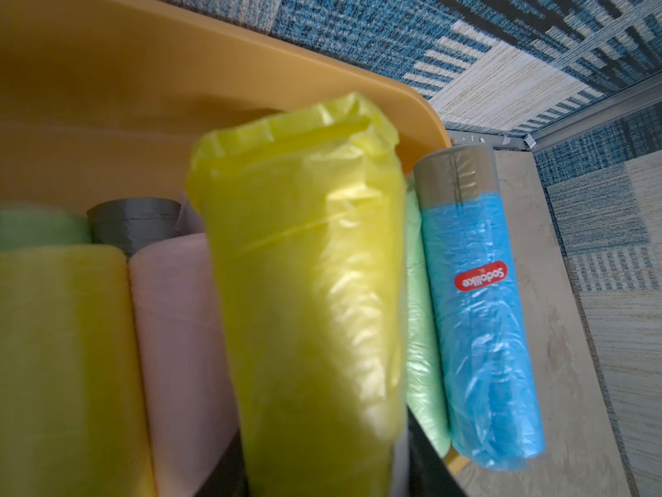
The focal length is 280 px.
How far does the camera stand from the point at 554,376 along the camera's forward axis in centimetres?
39.3

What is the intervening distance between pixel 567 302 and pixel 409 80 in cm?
43.0

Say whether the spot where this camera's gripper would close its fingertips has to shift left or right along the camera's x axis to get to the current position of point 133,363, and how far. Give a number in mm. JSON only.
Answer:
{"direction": "left", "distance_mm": 62}

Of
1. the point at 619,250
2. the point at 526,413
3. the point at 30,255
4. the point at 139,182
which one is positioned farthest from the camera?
the point at 619,250

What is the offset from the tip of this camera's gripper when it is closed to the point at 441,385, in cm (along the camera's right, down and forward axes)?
(5.9, 2.1, 5.4)

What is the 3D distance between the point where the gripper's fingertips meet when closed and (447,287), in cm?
8.3

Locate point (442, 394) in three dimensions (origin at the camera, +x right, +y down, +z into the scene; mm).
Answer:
(60, 73, 151)

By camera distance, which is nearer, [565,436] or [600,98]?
[565,436]

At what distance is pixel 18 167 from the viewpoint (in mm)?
136

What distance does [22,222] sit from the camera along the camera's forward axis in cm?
10.0

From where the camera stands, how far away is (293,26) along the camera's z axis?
0.592 feet

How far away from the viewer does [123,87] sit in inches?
5.72

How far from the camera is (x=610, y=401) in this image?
50.4 cm

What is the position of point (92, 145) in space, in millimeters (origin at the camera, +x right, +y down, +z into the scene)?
(-133, -54, 154)

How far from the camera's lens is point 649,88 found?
38.7 centimetres

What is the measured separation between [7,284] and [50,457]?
0.138ft

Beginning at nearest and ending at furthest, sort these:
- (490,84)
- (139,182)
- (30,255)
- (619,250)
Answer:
(30,255) → (139,182) → (490,84) → (619,250)

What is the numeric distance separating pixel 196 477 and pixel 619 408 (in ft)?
2.35

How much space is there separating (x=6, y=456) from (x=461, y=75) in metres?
0.36

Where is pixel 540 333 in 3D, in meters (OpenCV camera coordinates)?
(0.293, 0.111, 0.391)

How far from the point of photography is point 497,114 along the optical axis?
381 mm

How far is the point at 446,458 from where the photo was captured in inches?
6.55

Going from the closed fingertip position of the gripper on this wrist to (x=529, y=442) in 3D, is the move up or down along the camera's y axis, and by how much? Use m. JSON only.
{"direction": "down", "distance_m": 0.036}

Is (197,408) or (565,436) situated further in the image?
(565,436)

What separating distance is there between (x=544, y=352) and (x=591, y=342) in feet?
0.70

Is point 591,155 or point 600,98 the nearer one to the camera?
point 600,98

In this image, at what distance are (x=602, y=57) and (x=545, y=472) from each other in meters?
0.46
